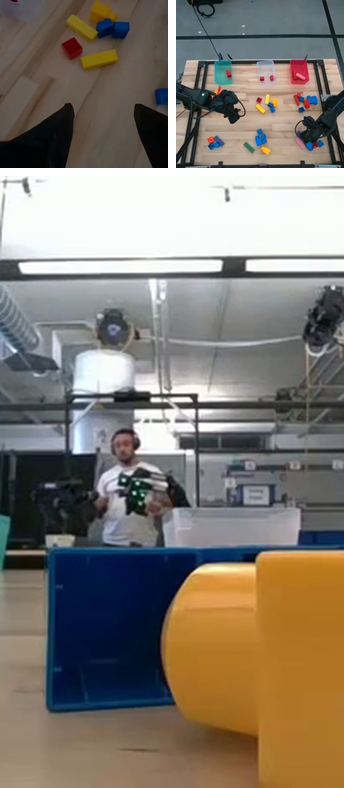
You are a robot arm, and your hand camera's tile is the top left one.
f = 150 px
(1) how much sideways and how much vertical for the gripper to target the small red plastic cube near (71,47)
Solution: Correction is 5.2 centimetres left and 2.2 centimetres up.
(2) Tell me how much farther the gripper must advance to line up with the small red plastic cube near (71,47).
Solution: Around 21.6 centimetres forward.
